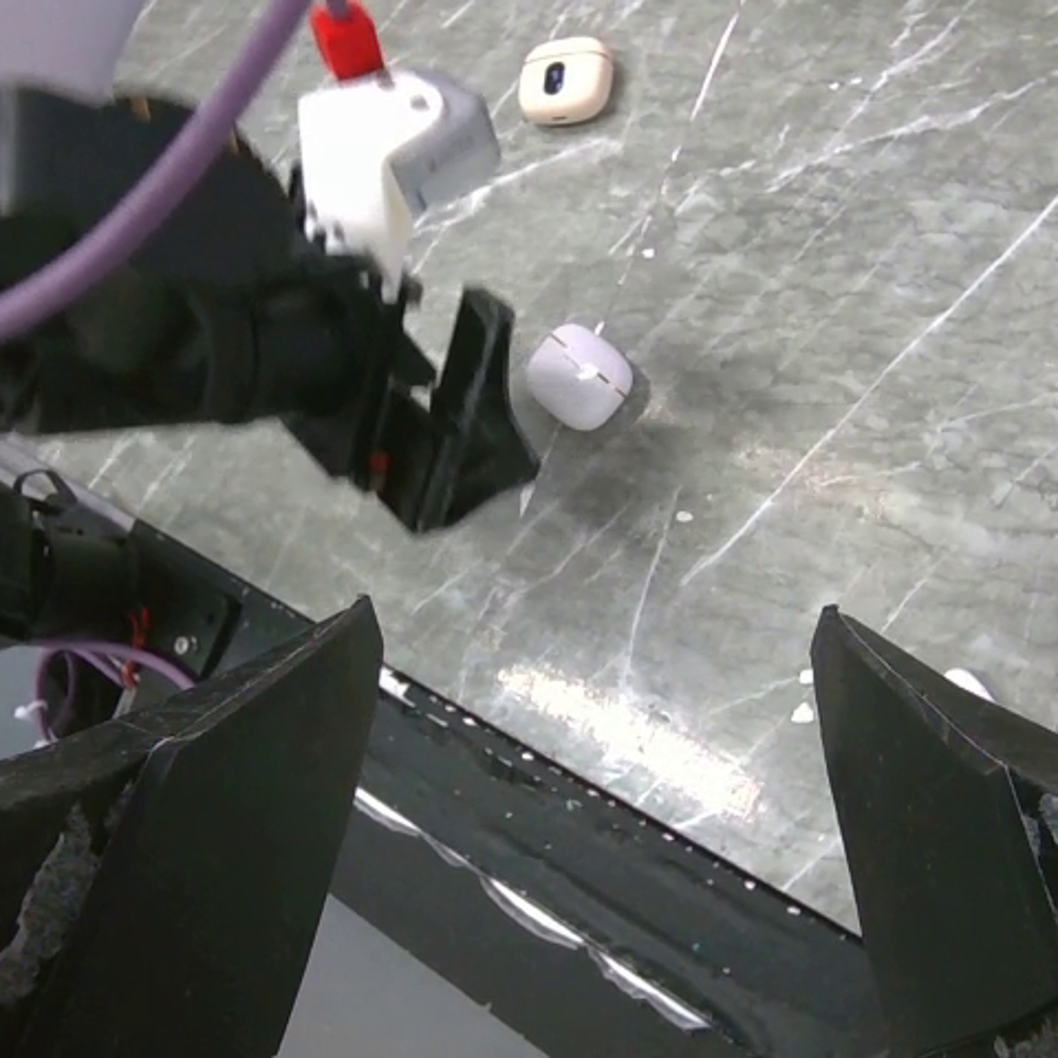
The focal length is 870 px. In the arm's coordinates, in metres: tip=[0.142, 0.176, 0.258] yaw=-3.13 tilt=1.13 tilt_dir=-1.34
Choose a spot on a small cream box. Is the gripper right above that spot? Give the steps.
Small cream box: at (565, 80)
Going straight down, the gripper lands at: (854, 675)
Gap right in the picture ≈ -0.132 m
Gap up in the picture ≈ 0.317 m
Picture right, in the arm's axes = (cos(yaw), sin(yaw)) = (cos(-3.13), sin(-3.13)) = (-1.000, -0.012)
Picture up, in the arm's axes = (-sin(yaw), cos(yaw)) = (0.012, -1.000)
Move = gap right × picture right + gap up × picture up = -0.132 × (-1.000, -0.012) + 0.317 × (0.012, -1.000) = (0.136, -0.315) m
New position = tip + move = (0.142, 0.176) + (0.136, -0.315) = (0.278, -0.139) m
Distance to move = √(0.136² + (-0.315)²) = 0.343 m
Lined up (within 0.02 m)? 0.343 ≥ 0.02, so no
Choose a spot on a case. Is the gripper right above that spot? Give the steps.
Case: at (578, 375)
Going straight down, the gripper lands at: (854, 675)
Gap right in the picture ≈ -0.133 m
Gap up in the picture ≈ 0.156 m
Picture right, in the arm's axes = (cos(yaw), sin(yaw)) = (cos(-3.13), sin(-3.13)) = (-1.000, -0.012)
Picture up, in the arm's axes = (-sin(yaw), cos(yaw)) = (0.012, -1.000)
Move = gap right × picture right + gap up × picture up = -0.133 × (-1.000, -0.012) + 0.156 × (0.012, -1.000) = (0.135, -0.154) m
New position = tip + move = (0.142, 0.176) + (0.135, -0.154) = (0.277, 0.022) m
Distance to move = √(0.135² + (-0.154)²) = 0.205 m
Lined up (within 0.02 m)? 0.205 ≥ 0.02, so no
